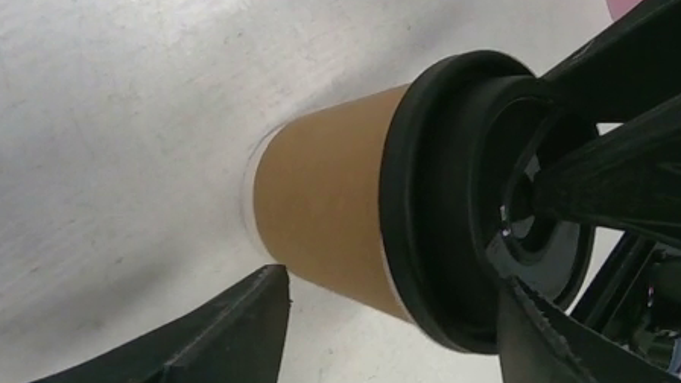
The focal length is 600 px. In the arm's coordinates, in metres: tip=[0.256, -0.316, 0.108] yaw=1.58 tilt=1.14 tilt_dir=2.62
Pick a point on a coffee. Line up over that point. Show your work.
Coffee: pixel (326, 201)
Going straight down, the gripper lands at: (208, 264)
Offset right in the picture ≈ 0.007 m
Offset up in the picture ≈ 0.022 m
Picture right, in the arm's axes = (cos(yaw), sin(yaw)) = (cos(1.58), sin(1.58)) = (-0.009, 1.000)
Picture up, in the arm's axes = (-sin(yaw), cos(yaw)) = (-1.000, -0.009)
Move = offset right · picture right + offset up · picture up = 0.007 · (-0.009, 1.000) + 0.022 · (-1.000, -0.009) = (-0.022, 0.007) m
New position = tip + move = (0.256, -0.316) + (-0.022, 0.007) = (0.234, -0.309) m
Length of the move = √((-0.022)² + 0.007²) = 0.023 m
Lined up to begin with (within 0.02 m)? 0.023 ≥ 0.02, so no
